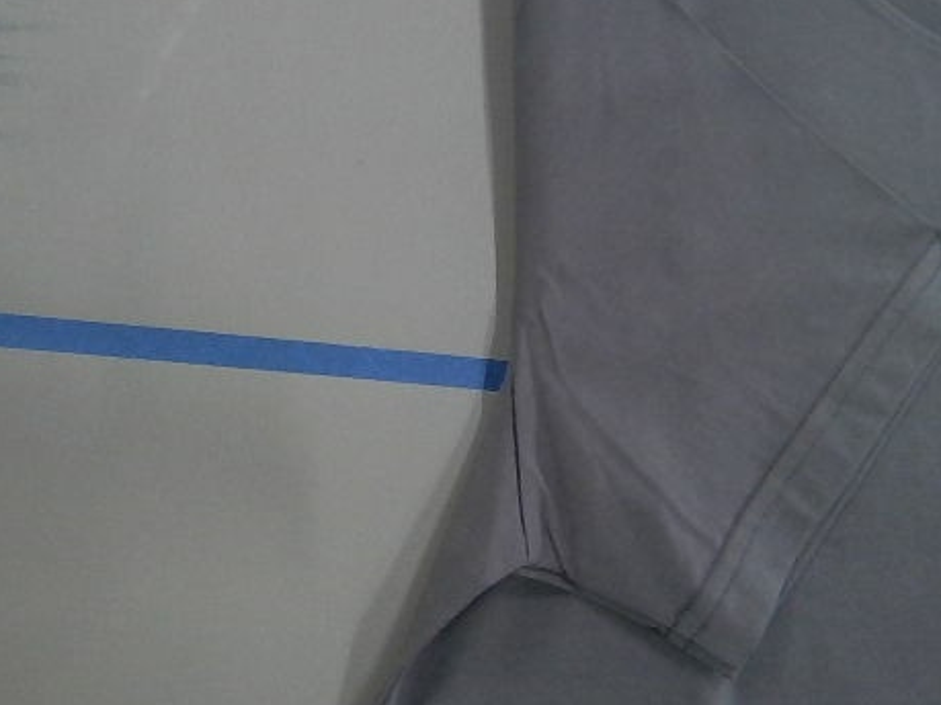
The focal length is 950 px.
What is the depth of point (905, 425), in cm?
31.4
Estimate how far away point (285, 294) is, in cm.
29.2
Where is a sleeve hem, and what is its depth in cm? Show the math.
Position in the image: (839, 435)
Edge pixels: (798, 430), (862, 472)
Apparent size = √((862 - 798)² + (472 - 430)²) = 77 px
Physical size ≈ 2.5 cm
Distance from the camera = focal length × physical size / apparent size = 950 × 2.5 / 77 = 30.8 cm
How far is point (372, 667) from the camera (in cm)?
27.0
